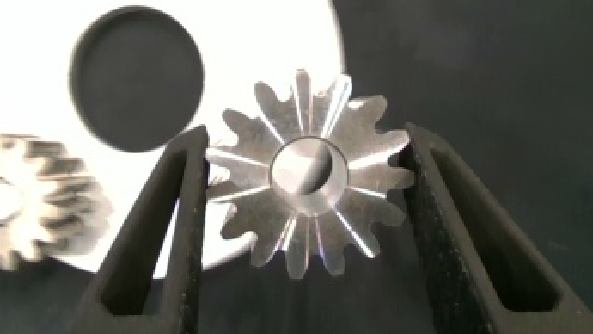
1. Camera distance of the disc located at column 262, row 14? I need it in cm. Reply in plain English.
The range from the camera to the disc located at column 262, row 14 is 19.1 cm.
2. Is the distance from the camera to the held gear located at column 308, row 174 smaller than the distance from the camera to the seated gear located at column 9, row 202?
Yes
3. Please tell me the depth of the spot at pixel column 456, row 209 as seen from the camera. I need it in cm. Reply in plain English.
Looking through the camera, the spot at pixel column 456, row 209 is about 9.6 cm away.
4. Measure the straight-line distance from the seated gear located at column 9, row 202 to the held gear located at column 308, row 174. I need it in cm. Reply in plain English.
The held gear located at column 308, row 174 lies at a distance from the seated gear located at column 9, row 202 of about 10.4 cm.
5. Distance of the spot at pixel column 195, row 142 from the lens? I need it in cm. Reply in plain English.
From the lens, the spot at pixel column 195, row 142 is about 10.9 cm away.
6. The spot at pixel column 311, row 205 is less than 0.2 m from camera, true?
Yes
